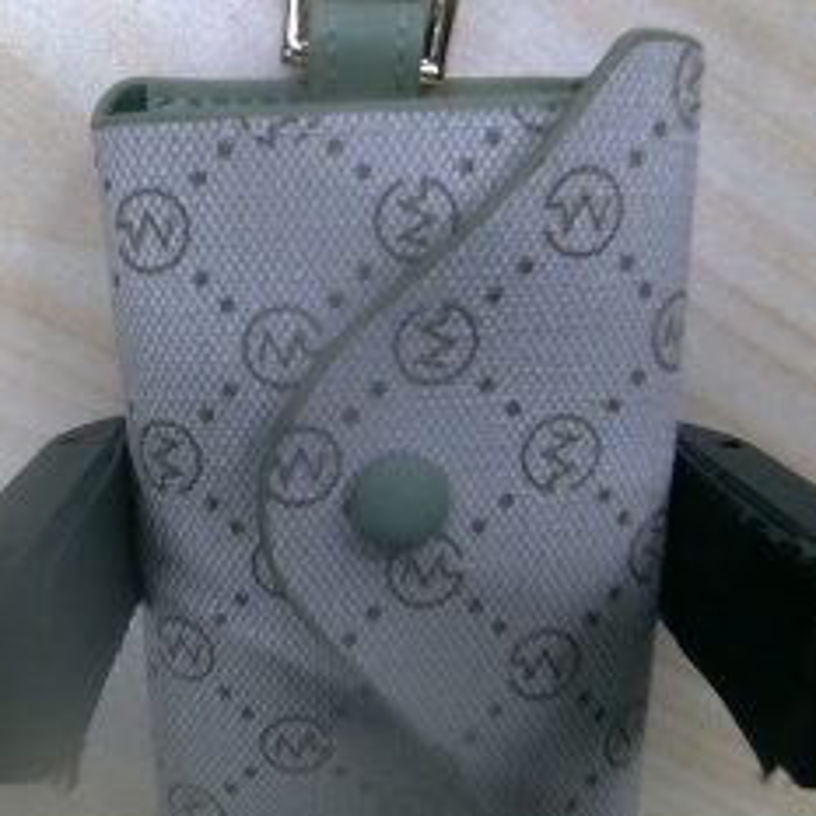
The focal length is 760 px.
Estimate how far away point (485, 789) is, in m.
0.076
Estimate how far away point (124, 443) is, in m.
0.083
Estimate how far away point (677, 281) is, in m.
0.076
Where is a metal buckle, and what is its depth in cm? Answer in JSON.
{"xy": [439, 40], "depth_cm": 7.3}
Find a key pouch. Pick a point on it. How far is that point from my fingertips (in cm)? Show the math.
Where the fingertips would meet: pixel (381, 464), depth ≈ 11.2 cm
Key pouch: pixel (404, 474), depth ≈ 7.6 cm
Ahead = object depth - fingertip depth = 7.6 - 11.2 = -3.6 cm
Right of the fingertips ≈ -0.1 cm
Down from the fingertips ≈ -0.1 cm
Distance = √(ahead² + right² + down²) = √((-3.6)² + (-0.1)² + (-0.1)²) = 3.6 cm
